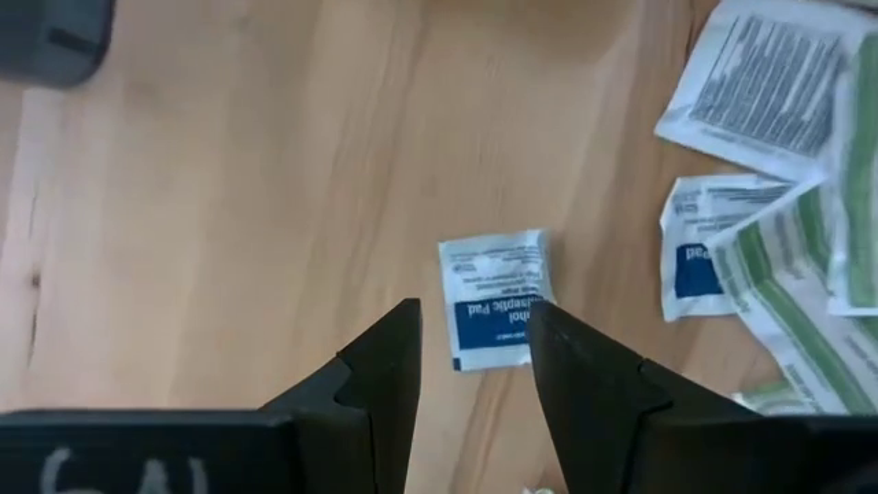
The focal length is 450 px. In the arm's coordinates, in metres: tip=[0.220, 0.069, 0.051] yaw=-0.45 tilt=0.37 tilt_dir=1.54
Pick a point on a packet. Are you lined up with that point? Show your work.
Packet: pixel (495, 265)
Going straight down, the gripper lands at: (493, 302)
Gap right in the picture ≈ 0.001 m
Gap up in the picture ≈ 0.014 m
Picture right, in the arm's axes = (cos(yaw), sin(yaw)) = (cos(-0.45), sin(-0.45)) = (0.900, -0.435)
Picture up, in the arm's axes = (-sin(yaw), cos(yaw)) = (0.435, 0.900)
Move = gap right · picture right + gap up · picture up = 0.001 · (0.900, -0.435) + 0.014 · (0.435, 0.900) = (0.007, 0.012) m
Goal = tip + move = (0.220, 0.069) + (0.007, 0.012) = (0.227, 0.081) m
Length of the move = √(0.007² + 0.012²) = 0.014 m
Lined up (within 0.02 m)? 0.014 < 0.02, so yes
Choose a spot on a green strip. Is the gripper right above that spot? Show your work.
Green strip: pixel (800, 327)
Going straight down, the gripper lands at: (493, 302)
Gap right in the picture ≈ 0.103 m
Gap up in the picture ≈ -0.006 m
Picture right, in the arm's axes = (cos(yaw), sin(yaw)) = (cos(-0.45), sin(-0.45)) = (0.900, -0.435)
Picture up, in the arm's axes = (-sin(yaw), cos(yaw)) = (0.435, 0.900)
Move = gap right · picture right + gap up · picture up = 0.103 · (0.900, -0.435) + (-0.006) · (0.435, 0.900) = (0.090, -0.050) m
Goal = tip + move = (0.220, 0.069) + (0.090, -0.050) = (0.310, 0.019) m
Length of the move = √(0.090² + (-0.050)²) = 0.103 m
Lined up (within 0.02 m)? 0.103 ≥ 0.02, so no
